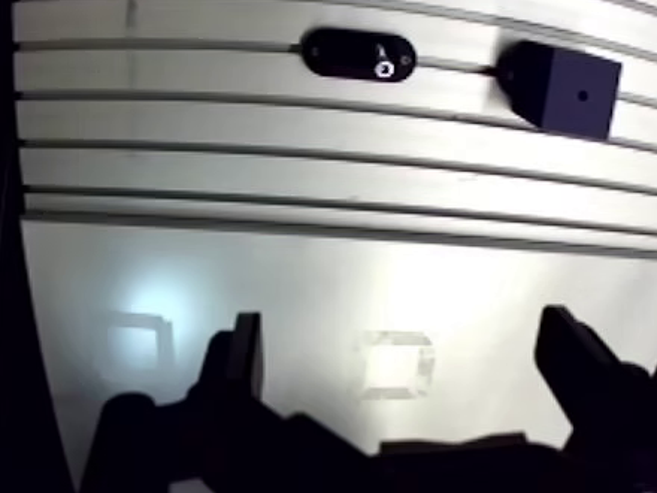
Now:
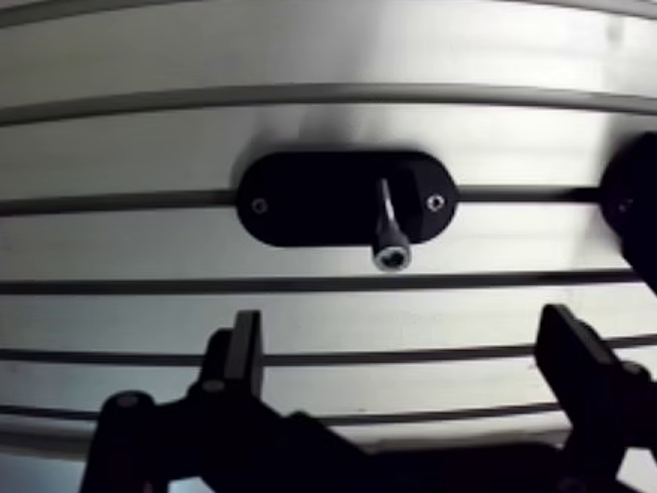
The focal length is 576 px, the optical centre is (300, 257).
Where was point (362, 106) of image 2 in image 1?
[370, 10]
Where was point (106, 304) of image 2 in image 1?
[213, 108]
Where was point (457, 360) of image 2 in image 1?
[415, 167]
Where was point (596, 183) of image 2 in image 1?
[494, 64]
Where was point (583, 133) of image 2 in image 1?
[486, 36]
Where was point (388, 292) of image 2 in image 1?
[375, 114]
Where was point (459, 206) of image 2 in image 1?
[418, 67]
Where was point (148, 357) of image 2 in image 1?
[229, 149]
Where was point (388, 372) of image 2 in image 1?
[374, 170]
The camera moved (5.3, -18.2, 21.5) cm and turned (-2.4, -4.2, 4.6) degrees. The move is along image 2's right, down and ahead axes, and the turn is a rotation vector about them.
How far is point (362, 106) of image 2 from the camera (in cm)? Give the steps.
In image 1: (370, 10)
Lens distortion: too large to triangulate
Depth by eye ≈ 25.2 cm
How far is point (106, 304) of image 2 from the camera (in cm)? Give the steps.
In image 1: (213, 108)
Lens distortion: too large to triangulate
Depth by eye ≈ 30.6 cm
